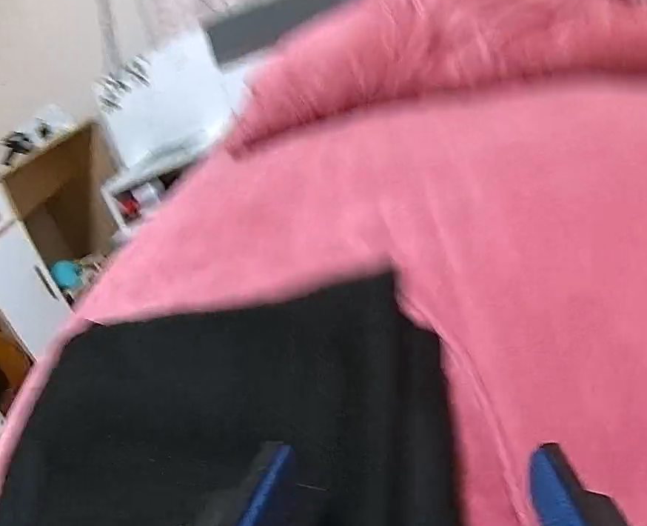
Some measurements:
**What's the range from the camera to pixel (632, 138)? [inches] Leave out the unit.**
20.0

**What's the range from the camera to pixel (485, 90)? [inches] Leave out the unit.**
34.0

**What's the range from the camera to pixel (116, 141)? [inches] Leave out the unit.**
71.0

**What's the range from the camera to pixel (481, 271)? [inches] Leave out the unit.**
13.6

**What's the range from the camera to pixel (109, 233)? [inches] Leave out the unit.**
82.0

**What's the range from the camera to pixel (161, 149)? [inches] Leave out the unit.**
70.5

